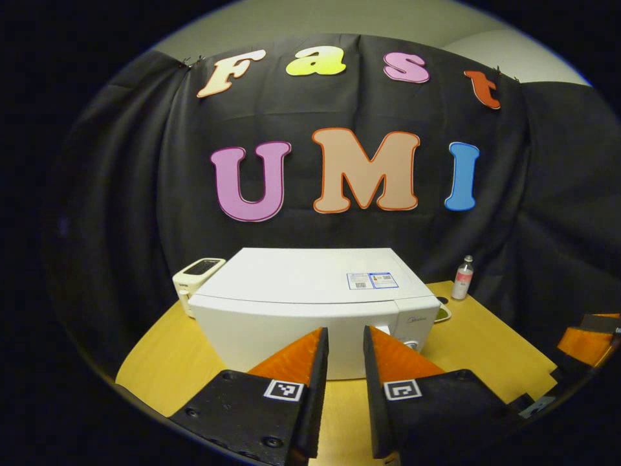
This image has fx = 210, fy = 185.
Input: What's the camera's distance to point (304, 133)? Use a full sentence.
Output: Point (304, 133) is at a depth of 61.9 cm.
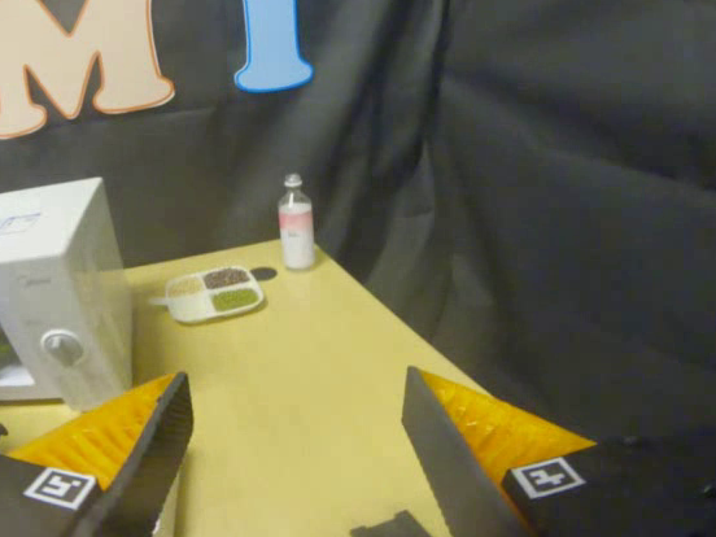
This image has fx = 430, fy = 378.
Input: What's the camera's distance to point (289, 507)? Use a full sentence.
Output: Point (289, 507) is at a depth of 33.2 cm.
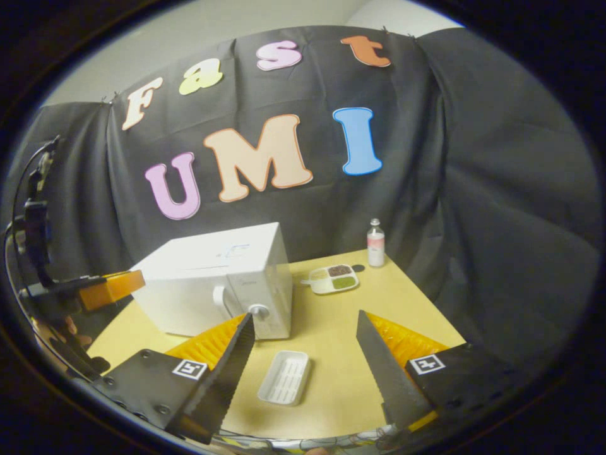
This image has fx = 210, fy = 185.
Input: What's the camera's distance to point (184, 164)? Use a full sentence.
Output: Point (184, 164) is at a depth of 68.8 cm.
